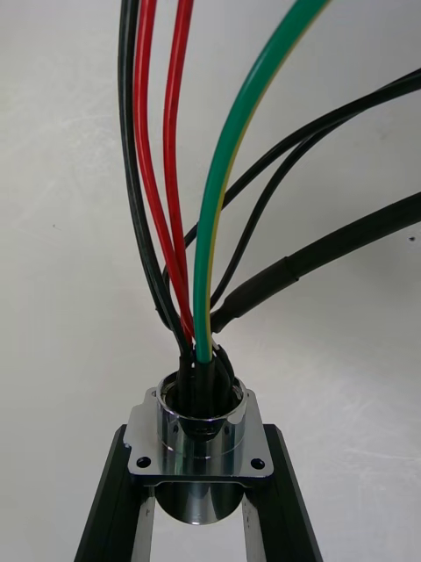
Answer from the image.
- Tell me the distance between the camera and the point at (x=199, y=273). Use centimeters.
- 7.7 cm
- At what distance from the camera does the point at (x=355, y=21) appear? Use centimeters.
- 15.1 cm
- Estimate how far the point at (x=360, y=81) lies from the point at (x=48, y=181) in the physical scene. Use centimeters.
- 19.7 cm
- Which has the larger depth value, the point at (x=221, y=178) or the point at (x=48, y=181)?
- the point at (x=48, y=181)
